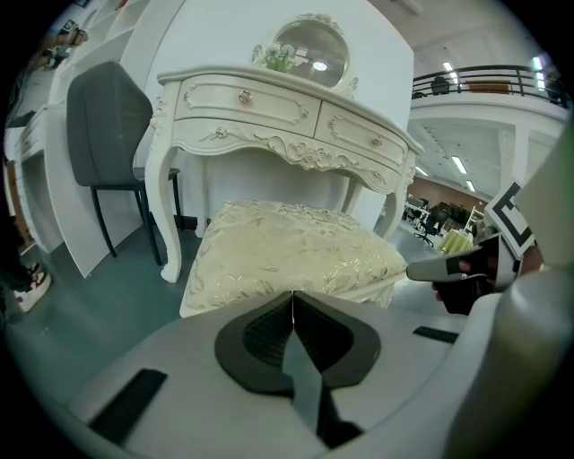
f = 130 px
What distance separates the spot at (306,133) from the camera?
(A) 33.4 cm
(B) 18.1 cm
(A)
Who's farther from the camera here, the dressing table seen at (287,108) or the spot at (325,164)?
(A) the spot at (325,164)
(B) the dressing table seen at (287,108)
(A)
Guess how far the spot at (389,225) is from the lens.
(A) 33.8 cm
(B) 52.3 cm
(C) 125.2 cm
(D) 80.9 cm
(B)
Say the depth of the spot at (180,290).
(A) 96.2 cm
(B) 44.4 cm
(B)
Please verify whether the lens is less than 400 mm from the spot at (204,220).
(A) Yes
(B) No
(B)
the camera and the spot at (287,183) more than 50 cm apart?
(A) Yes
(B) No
(A)
